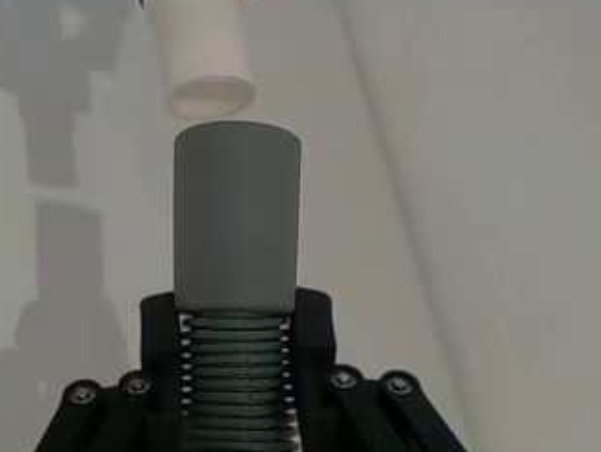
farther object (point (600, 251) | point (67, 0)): Point (600, 251).
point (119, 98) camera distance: 335 mm.
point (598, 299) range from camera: 467 mm.
